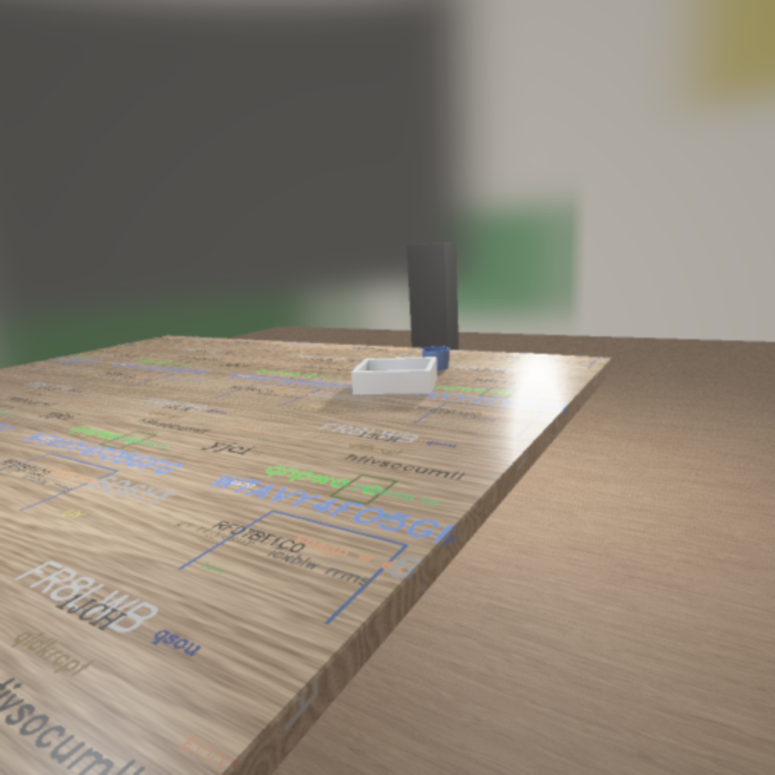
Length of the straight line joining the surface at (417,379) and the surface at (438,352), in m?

0.16 metres

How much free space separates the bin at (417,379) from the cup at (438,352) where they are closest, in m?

0.05 metres

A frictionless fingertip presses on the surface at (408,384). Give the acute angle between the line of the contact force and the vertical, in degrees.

90 degrees

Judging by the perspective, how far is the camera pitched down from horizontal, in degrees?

14 degrees

